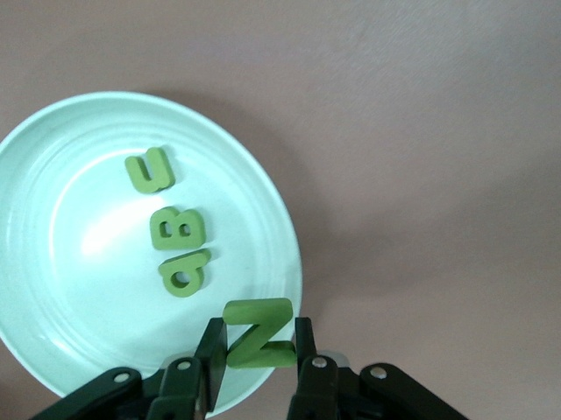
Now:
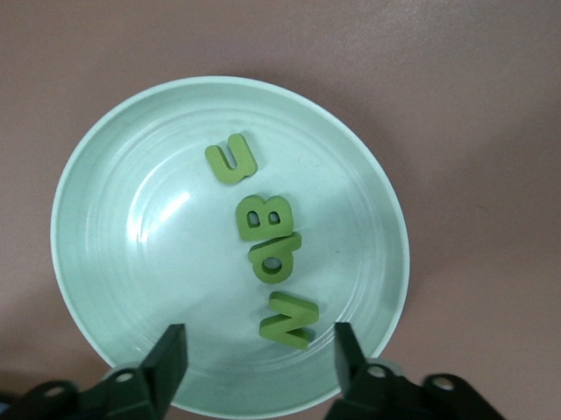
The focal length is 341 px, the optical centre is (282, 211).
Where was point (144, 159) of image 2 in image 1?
[70, 163]
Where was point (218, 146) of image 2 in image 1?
[139, 157]
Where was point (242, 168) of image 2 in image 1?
[157, 180]
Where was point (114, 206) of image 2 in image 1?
[40, 205]
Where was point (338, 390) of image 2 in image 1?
[232, 404]
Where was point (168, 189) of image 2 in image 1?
[92, 193]
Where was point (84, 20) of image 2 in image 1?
[26, 28]
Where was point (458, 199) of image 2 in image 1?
[362, 229]
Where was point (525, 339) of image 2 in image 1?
[423, 372]
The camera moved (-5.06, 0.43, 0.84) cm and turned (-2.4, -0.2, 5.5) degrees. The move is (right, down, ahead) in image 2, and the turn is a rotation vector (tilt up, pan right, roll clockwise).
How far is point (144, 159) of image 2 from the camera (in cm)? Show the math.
In image 1: (70, 163)
Lens distortion: small
With the camera's turn undone = (70, 163) rotated by (2.4, 0.2, -5.5) degrees = (66, 169)
Shift in x = 66 - 144 = -78 px
Pixels from centre = 66 - 282 = -216 px
Depth = (focal length · move right - pixels from centre · move ahead) / shift = (341 · (-5.06) - (-216) · 0.84) / (-78) = (-1725.46 - (-181.44)) / (-78) = -1544.02 / (-78) = 19.8 cm
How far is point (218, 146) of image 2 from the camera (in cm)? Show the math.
In image 1: (139, 157)
Lens distortion: small
With the camera's turn undone = (139, 157) rotated by (2.4, 0.2, -5.5) degrees = (134, 156)
Shift in x = 134 - 218 = -84 px
Pixels from centre = 134 - 282 = -148 px
Depth = (focal length · move right - pixels from centre · move ahead) / shift = (341 · (-5.06) - (-148) · 0.84) / (-84) = (-1725.46 - (-124.32)) / (-84) = -1601.14 / (-84) = 19.1 cm
